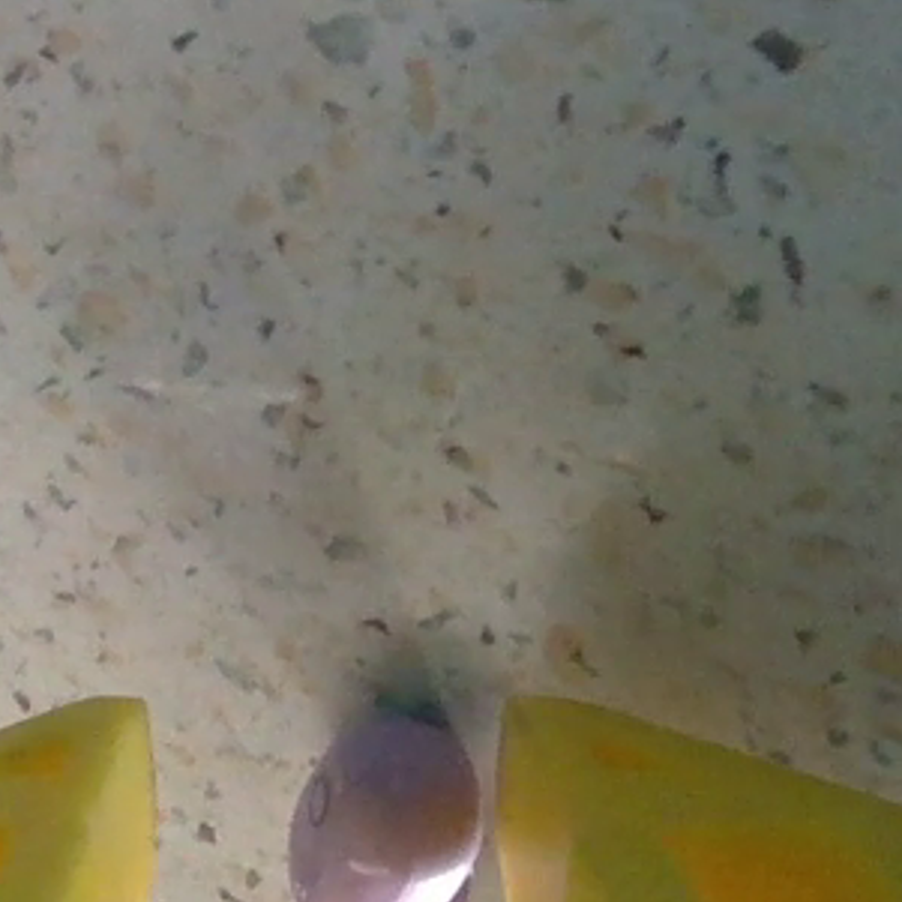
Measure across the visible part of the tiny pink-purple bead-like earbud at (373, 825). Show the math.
Physical span ≈ 1.5 cm
Endpoints: (301, 801), (474, 859)
Apparent span = √((474 − 301)² + (859 − 801)²) = 182 px
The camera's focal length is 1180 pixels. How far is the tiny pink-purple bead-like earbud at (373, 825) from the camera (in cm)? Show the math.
Depth = focal length × physical span ÷ apparent span = 1180 × 1.5 ÷ 182 = 9.7 cm
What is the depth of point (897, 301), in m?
0.07
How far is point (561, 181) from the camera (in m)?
0.08
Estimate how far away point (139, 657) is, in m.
0.12
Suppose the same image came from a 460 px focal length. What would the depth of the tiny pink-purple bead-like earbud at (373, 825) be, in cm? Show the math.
Depth = focal length × physical span ÷ apparent span = 460 × 1.5 ÷ 182 = 3.8 cm
